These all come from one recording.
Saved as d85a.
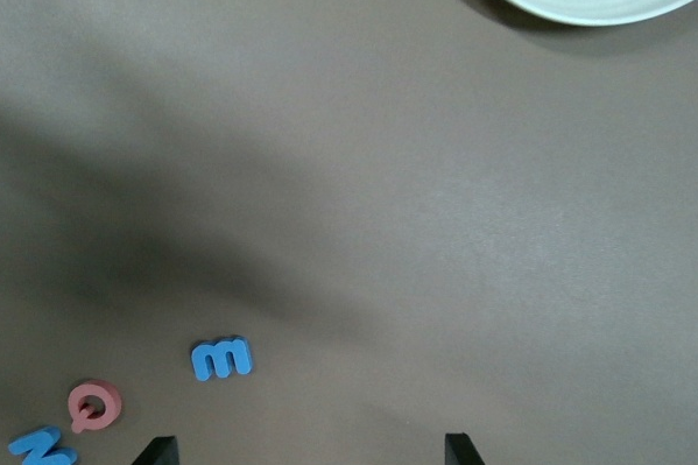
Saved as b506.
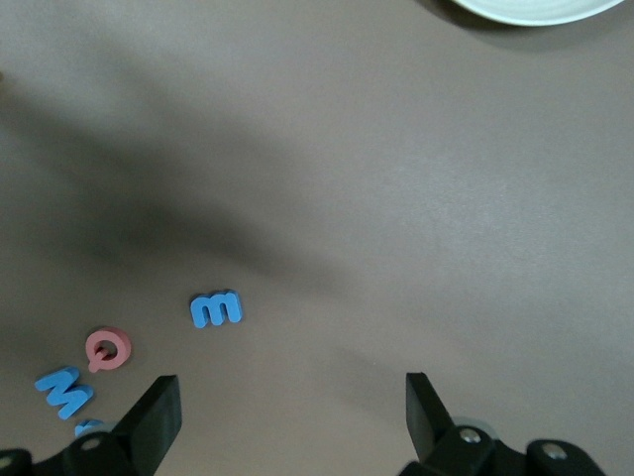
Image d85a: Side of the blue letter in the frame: left.
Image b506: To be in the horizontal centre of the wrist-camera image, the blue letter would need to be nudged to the right.
